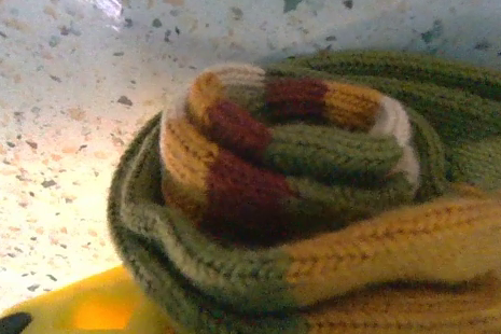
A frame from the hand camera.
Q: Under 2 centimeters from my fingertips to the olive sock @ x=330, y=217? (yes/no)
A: no
